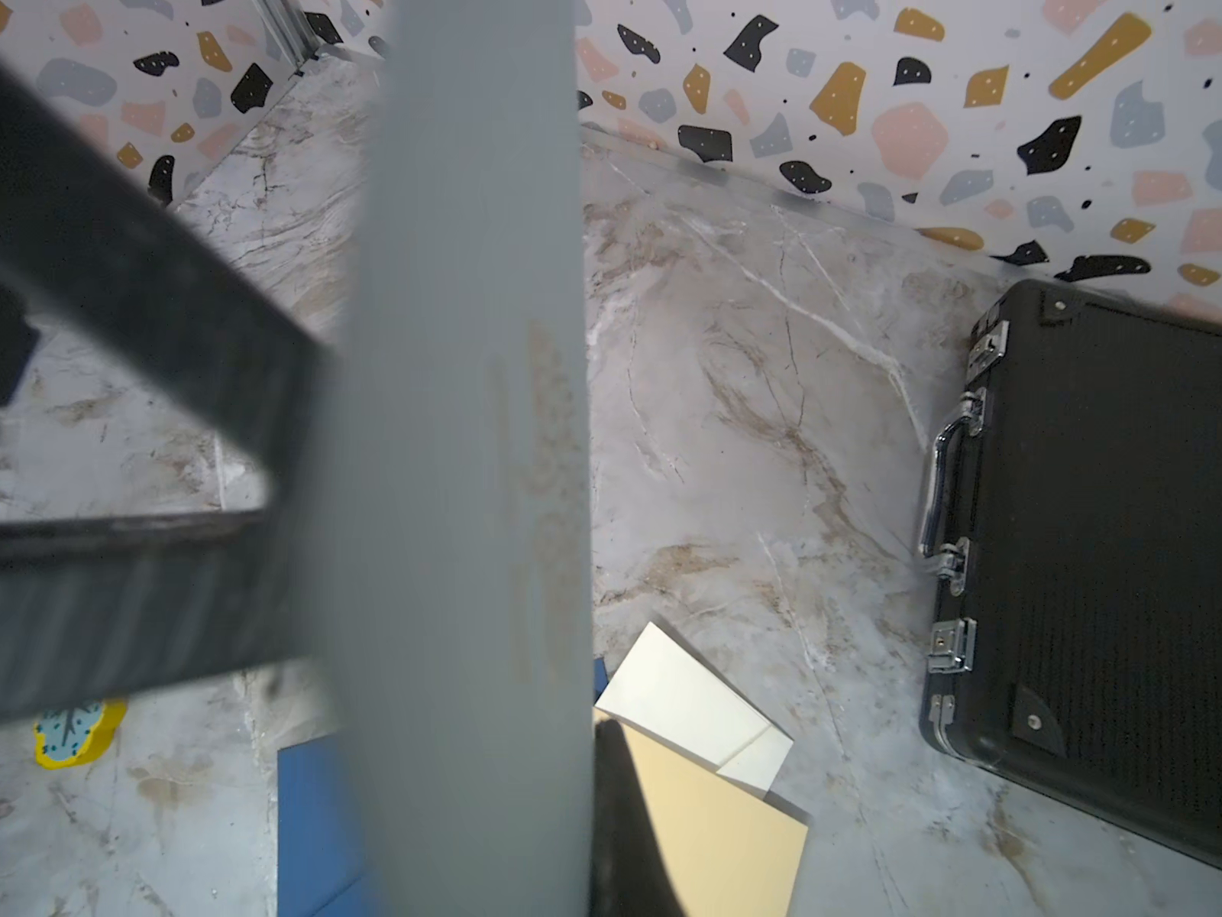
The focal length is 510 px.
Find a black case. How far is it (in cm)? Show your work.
Position in the image: (1142, 488)
Edges: (1128, 829), (1146, 308)
Size in pixels = √((1146 − 1128)² + (829 − 308)²) = 521 px
Physical size ≈ 29.1 cm
Depth = focal length × physical size ÷ size in pixels = 510 × 29.1 ÷ 521 = 28.5 cm
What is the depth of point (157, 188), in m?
0.58
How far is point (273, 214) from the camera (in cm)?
51.9
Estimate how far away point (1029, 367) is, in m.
0.33
